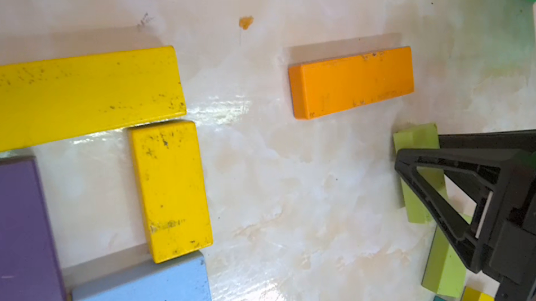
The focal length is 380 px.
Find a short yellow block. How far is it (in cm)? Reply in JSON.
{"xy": [165, 143], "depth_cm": 17.3}
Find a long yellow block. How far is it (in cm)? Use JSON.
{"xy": [3, 108], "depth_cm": 14.2}
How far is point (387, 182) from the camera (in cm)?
26.4
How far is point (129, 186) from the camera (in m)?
0.181
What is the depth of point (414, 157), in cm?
23.9
